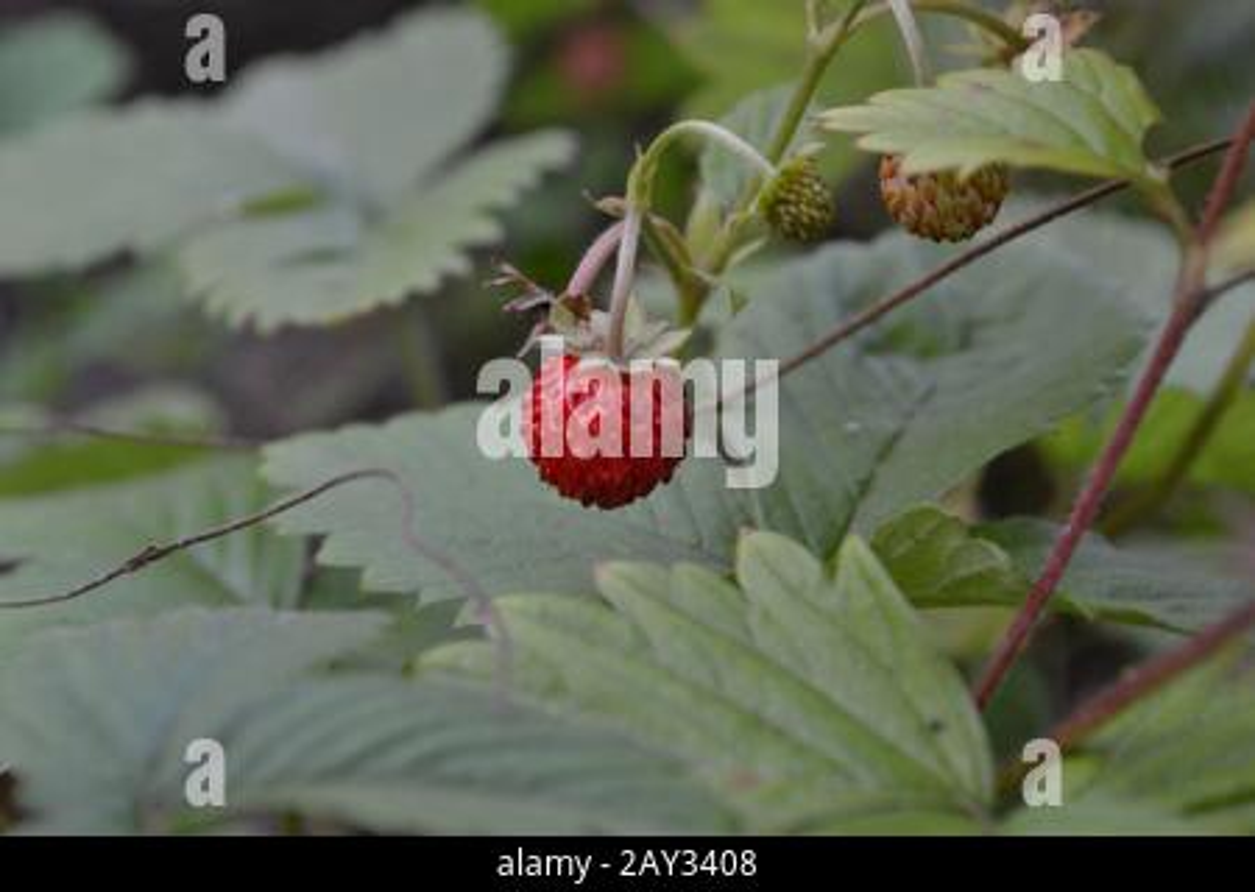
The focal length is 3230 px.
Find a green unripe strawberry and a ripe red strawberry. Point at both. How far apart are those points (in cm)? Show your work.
Green unripe strawberry: at (944, 199), depth ~ 25.9 cm
Ripe red strawberry: at (603, 430), depth ~ 25.6 cm
Offset across the image ~ 3.3 cm
Depth offset = 25.9 - 25.6 = 0.3 cm
Straight-line distance = sqrt(offset across the image**2 + depth offset**2) = sqrt(3.3**2 + 0.3**2) = 3.3 cm
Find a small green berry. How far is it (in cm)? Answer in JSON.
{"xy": [799, 202], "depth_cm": 26.4}
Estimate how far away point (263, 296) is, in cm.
38.0
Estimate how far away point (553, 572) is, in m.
0.272
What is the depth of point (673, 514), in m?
0.284
